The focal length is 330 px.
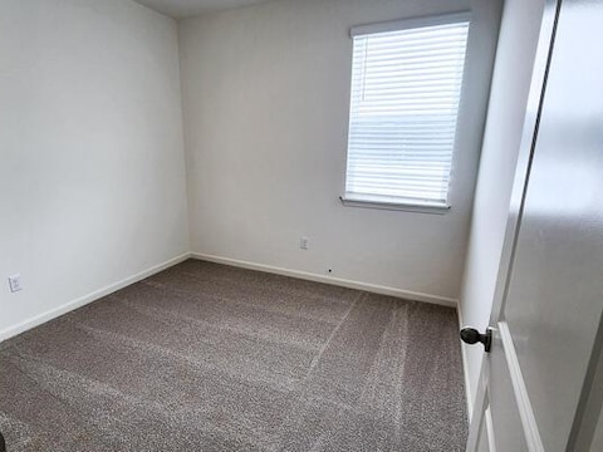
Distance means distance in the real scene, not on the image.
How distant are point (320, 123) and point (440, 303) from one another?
1.91m

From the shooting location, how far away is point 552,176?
62cm

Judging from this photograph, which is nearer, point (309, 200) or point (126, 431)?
point (126, 431)

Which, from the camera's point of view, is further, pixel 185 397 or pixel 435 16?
pixel 435 16

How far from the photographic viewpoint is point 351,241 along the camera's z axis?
3.20m

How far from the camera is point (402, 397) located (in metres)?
1.90

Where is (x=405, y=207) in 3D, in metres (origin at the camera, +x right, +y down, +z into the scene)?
(0.88, -0.16, 2.93)

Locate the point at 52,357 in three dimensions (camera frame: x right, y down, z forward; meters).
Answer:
(-1.62, 0.85, 2.05)

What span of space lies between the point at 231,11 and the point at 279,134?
1.24 m

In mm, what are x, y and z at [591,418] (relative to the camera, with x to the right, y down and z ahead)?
(331, 222, 408)

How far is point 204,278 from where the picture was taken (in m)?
3.40

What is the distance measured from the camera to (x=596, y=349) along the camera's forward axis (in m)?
0.41

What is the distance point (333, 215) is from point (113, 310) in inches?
82.9

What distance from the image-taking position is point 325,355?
2.23 m

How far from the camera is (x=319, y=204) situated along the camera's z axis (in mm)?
3231

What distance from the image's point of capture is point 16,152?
2.17 metres

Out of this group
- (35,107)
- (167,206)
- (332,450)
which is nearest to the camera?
(332,450)

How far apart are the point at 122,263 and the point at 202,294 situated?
2.83ft

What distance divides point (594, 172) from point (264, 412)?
1.74 meters

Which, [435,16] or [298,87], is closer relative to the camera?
[435,16]

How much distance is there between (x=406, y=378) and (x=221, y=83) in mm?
3053

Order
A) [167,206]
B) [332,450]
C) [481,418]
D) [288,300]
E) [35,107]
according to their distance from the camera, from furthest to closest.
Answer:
[167,206] → [288,300] → [35,107] → [332,450] → [481,418]

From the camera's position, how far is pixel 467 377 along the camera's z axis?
200 cm
